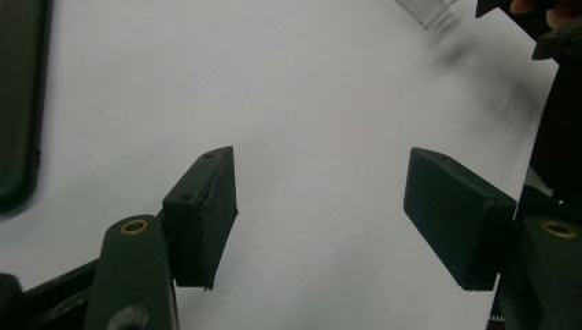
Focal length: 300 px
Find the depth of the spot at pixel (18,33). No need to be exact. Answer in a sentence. The distance from the camera to the spot at pixel (18,33) comes out to 6 inches.
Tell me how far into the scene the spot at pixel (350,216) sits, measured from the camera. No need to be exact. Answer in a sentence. The depth at the spot at pixel (350,216) is 7 inches.
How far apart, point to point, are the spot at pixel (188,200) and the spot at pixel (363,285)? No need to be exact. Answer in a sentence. A string stretched from the spot at pixel (188,200) to the spot at pixel (363,285) would measure 5 inches.
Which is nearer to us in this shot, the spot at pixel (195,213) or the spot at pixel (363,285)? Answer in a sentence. Between the spot at pixel (195,213) and the spot at pixel (363,285), the one that comes first in depth is the spot at pixel (195,213).
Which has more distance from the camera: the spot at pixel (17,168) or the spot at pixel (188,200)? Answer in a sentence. Of the spot at pixel (188,200) and the spot at pixel (17,168), the more remote from the camera is the spot at pixel (17,168).
